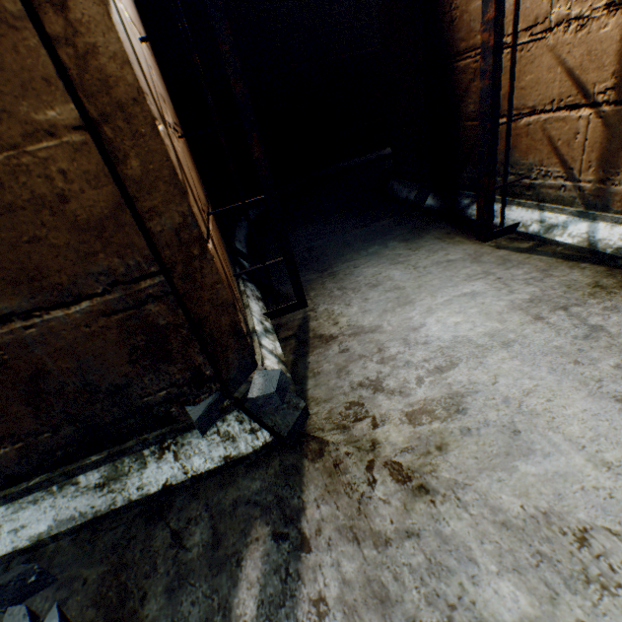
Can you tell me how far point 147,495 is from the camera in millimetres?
931

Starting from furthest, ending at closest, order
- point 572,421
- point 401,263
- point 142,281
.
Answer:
point 401,263, point 572,421, point 142,281

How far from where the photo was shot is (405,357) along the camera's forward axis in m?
1.22

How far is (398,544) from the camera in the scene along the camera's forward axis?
71 centimetres

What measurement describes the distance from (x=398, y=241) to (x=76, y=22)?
6.36ft

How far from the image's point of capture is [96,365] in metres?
0.81

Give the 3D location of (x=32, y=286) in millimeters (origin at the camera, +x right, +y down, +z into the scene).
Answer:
(-617, -54, 695)

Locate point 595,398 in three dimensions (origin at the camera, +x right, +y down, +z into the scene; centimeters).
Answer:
(80, 25, 89)

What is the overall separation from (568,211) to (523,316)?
78cm

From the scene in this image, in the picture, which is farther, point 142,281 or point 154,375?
point 154,375

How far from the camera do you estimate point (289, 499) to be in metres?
0.86

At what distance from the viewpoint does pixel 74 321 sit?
0.75m

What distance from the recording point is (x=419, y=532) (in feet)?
2.37

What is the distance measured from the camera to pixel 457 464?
0.83 metres

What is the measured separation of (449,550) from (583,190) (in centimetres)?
171

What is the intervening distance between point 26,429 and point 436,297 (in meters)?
1.56

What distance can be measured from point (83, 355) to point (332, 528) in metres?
0.75

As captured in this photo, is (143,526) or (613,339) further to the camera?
(613,339)

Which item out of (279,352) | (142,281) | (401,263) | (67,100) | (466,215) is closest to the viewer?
(67,100)

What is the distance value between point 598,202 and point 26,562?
2.52m

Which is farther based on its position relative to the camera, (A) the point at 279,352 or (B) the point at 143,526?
(A) the point at 279,352

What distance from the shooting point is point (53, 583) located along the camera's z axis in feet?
2.67

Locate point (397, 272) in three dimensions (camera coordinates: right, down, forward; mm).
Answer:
(501, -221, 1822)
